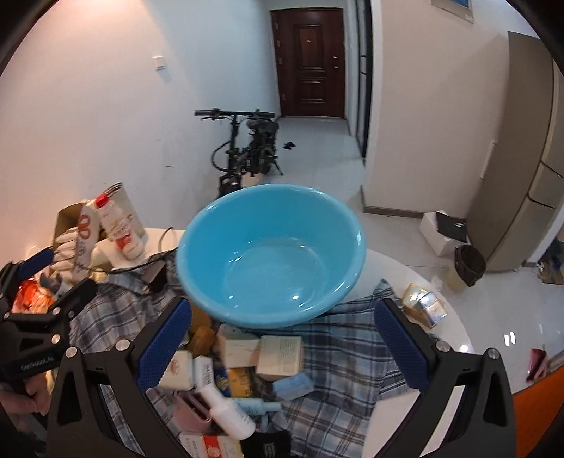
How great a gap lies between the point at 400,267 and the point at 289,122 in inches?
140.71

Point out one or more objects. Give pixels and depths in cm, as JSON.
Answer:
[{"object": "plaid cloth", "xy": [338, 363], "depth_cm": 27.1}, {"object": "white bottle", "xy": [229, 418], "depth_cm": 18.4}, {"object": "bicycle", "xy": [247, 148], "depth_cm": 150.6}, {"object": "empty light-blue basin", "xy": [271, 257], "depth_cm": 43.3}, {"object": "foil-wrapped packet", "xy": [423, 303], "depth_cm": 30.3}]

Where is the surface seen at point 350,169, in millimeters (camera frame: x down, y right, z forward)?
(-697, 721, 2093)

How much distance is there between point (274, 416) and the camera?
225mm

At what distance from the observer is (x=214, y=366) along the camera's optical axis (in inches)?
10.70

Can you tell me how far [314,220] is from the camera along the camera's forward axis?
1.346 ft

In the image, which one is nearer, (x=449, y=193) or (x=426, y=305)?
(x=426, y=305)

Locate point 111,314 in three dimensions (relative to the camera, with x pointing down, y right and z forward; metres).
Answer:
(0.160, -0.349, 0.321)

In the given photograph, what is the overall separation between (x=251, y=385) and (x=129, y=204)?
0.549 meters

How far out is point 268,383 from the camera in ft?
0.825

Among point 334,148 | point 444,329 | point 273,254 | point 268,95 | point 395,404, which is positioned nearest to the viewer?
point 395,404

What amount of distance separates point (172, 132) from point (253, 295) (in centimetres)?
122.5

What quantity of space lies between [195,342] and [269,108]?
334.9 cm

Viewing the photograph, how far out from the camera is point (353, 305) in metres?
0.334

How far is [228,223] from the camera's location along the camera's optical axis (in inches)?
16.47

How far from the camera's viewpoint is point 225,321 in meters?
0.230

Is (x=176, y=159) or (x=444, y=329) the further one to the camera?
(x=176, y=159)

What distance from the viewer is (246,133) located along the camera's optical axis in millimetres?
2141
